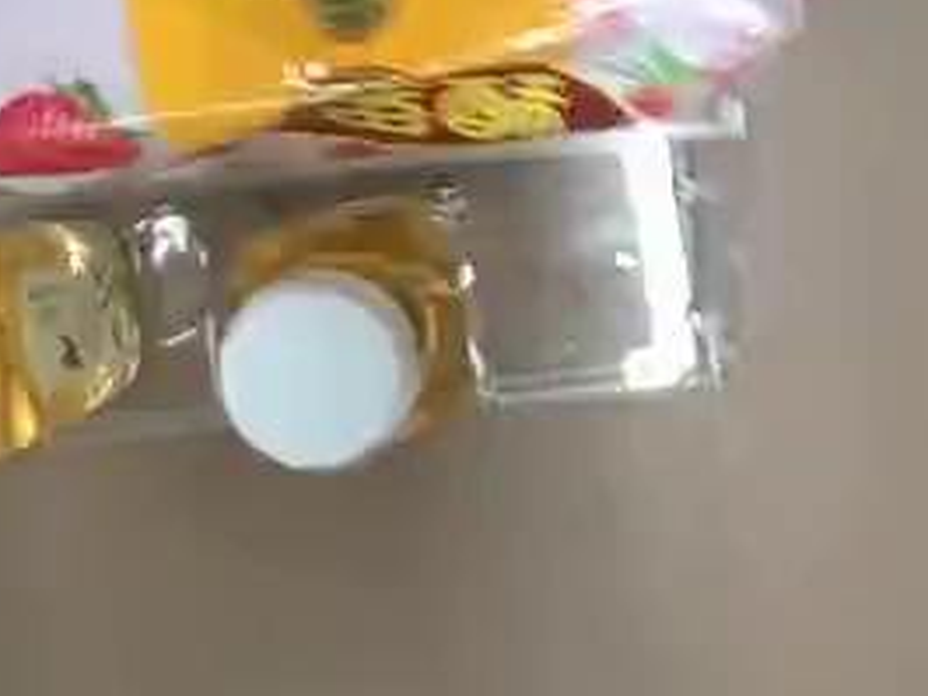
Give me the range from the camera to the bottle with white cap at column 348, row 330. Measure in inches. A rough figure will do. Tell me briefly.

Close to 11 in.

